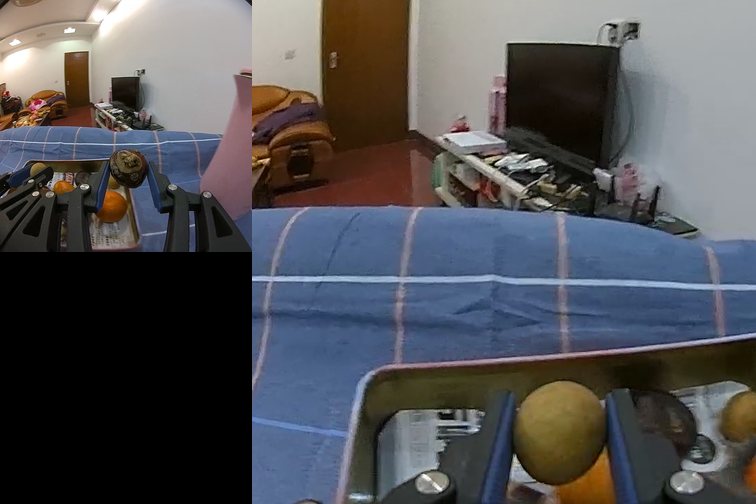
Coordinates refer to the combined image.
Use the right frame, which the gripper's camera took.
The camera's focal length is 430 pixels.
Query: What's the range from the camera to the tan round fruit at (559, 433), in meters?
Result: 0.098m
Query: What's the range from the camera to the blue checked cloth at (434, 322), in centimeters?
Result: 22.0cm
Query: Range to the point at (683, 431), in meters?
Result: 0.157m
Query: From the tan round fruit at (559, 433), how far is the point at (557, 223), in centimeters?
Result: 16.5cm
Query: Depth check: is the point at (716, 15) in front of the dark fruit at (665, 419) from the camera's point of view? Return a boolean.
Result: false
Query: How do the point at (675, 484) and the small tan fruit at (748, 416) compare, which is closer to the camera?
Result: the point at (675, 484)
